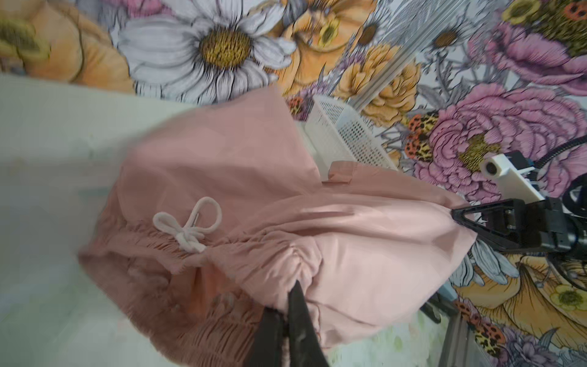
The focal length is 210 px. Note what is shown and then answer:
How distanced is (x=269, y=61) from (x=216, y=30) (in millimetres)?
143

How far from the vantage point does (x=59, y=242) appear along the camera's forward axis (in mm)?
228

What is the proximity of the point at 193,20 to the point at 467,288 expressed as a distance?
0.966 metres

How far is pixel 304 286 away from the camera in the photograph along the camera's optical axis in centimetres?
9.4

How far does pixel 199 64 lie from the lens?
427mm

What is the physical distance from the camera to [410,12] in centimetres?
58.5

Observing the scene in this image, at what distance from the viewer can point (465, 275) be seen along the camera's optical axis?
2.096ft

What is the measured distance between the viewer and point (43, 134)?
273 millimetres

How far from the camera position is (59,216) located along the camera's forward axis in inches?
9.44

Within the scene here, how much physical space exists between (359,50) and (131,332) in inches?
29.30

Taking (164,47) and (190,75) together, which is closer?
(164,47)

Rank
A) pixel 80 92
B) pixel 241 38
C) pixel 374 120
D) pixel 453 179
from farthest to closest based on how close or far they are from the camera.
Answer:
pixel 374 120, pixel 453 179, pixel 241 38, pixel 80 92

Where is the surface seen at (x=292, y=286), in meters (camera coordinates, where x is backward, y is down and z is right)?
(-0.085, 0.042, 0.003)

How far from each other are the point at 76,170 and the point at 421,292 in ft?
1.384

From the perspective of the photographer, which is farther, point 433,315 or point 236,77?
point 433,315

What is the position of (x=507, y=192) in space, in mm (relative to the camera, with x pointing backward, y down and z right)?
(-335, 24, 361)

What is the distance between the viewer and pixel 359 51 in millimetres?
616

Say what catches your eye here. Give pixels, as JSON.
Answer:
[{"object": "white perforated basket", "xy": [346, 133]}, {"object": "white drawstring bow", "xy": [190, 225]}]
